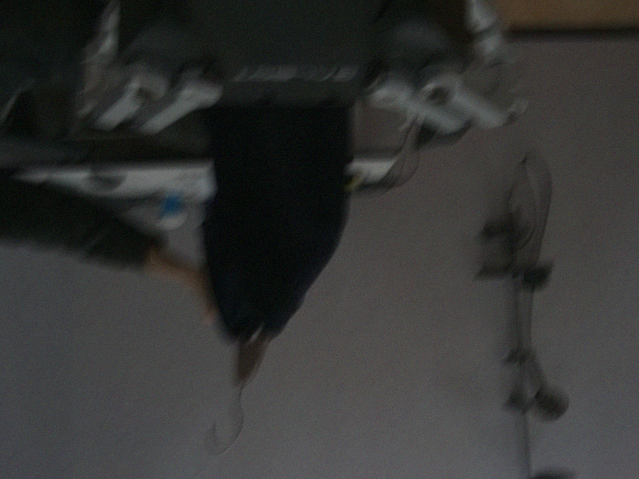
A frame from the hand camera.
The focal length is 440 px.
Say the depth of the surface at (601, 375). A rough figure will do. 1.8 metres
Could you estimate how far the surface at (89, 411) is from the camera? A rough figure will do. 1.8 metres
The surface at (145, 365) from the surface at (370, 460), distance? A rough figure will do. 1.0 metres
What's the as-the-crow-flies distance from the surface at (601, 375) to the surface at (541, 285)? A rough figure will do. 0.5 metres
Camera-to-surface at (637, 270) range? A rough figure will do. 1.9 metres
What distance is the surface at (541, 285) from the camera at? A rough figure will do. 1.7 metres
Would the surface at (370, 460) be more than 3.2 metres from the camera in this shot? no
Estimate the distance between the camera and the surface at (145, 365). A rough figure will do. 1.8 metres
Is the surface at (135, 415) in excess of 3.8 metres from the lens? no
